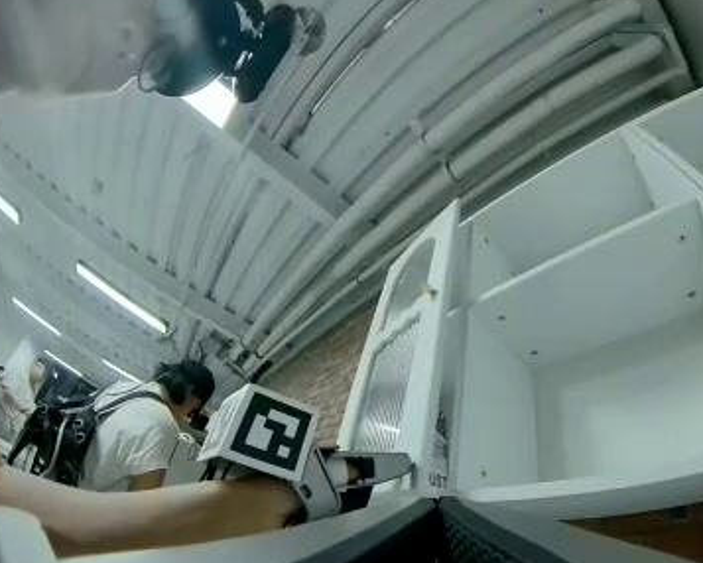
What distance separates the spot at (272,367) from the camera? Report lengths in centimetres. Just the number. 316.6
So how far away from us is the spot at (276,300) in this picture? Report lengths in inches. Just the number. 84.9
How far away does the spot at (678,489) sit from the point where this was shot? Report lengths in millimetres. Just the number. 119
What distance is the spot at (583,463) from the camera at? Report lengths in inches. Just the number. 12.7
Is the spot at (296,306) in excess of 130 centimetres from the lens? Yes.
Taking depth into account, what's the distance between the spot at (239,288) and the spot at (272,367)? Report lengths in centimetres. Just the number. 90.2
